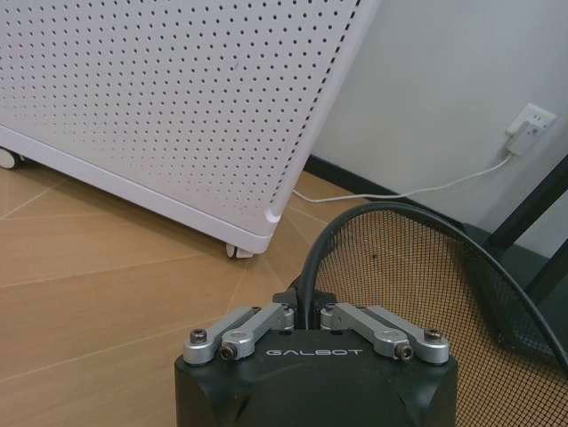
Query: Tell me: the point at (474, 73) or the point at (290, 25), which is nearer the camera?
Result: the point at (290, 25)
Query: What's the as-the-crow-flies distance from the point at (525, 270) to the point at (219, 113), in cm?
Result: 92.2 centimeters
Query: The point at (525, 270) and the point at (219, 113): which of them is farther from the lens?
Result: the point at (525, 270)
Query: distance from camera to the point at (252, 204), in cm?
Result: 59.3 centimeters
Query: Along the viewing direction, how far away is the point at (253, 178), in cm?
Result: 56.7 centimeters
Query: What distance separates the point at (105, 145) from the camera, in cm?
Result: 58.5 centimeters
